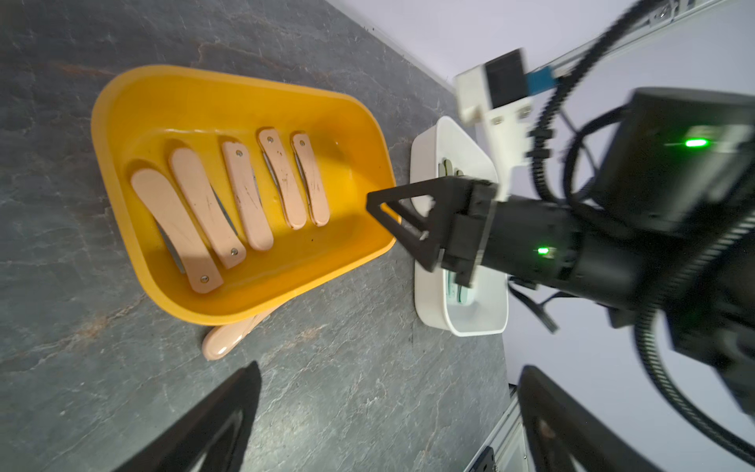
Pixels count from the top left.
In this image, the depth of the yellow tub is roughly one hundred ninety-three millimetres.
From one end to the other, the yellow tub is roughly two hundred forty-four millimetres.
